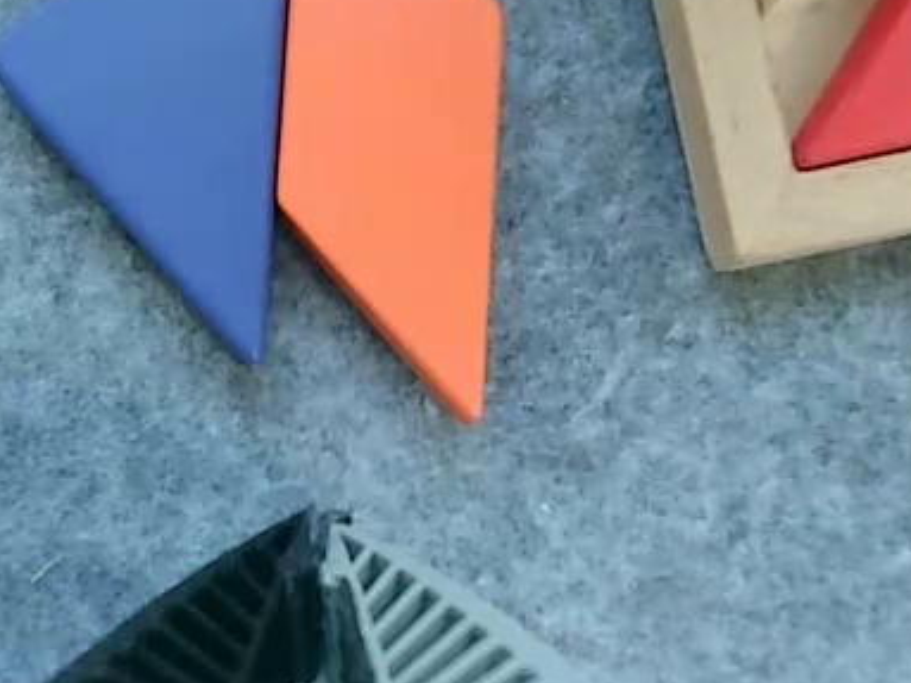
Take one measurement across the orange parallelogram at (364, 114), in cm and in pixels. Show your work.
Real span: about 2.5 cm
Opposite edges: (280, 110), (501, 122)
Span in the image = sqrt((501 - 280)^2 + (122 - 110)^2) = 221 px
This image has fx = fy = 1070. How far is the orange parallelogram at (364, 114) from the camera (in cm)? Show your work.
Depth = focal length * real span / span in the image = 1070 * 2.5 / 221 = 12.1 cm
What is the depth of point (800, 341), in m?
0.134
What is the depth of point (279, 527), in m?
0.122
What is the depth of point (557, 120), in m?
0.133
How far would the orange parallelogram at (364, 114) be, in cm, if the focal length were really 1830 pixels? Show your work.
Depth = focal length * real span / span in the image = 1830 * 2.5 / 221 = 20.7 cm
